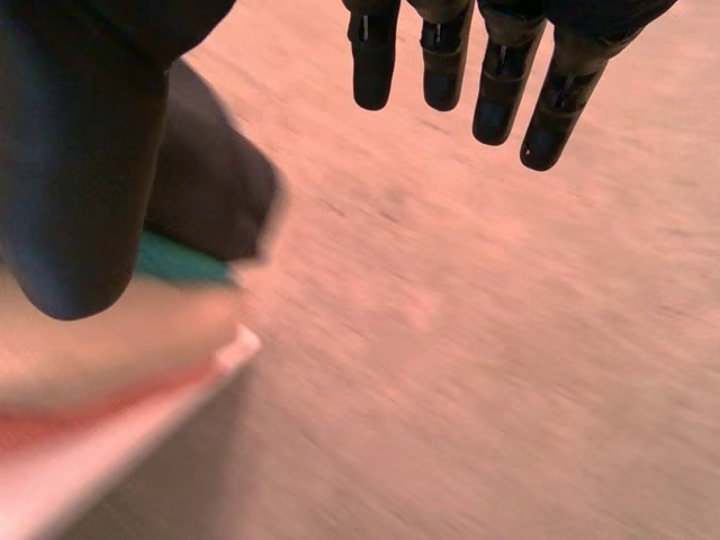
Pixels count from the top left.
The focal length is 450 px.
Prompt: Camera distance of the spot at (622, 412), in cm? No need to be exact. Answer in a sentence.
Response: Relative to the camera, the spot at (622, 412) sits at a depth of 63 centimeters.

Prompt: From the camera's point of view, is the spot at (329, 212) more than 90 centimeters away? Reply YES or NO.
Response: NO

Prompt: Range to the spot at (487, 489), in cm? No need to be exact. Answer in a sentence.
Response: Measured from the camera, the spot at (487, 489) is 63 centimeters away.

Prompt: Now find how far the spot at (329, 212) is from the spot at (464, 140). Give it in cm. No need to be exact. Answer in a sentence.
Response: The straight-line distance between the spot at (464, 140) and the spot at (329, 212) is 22 centimeters.

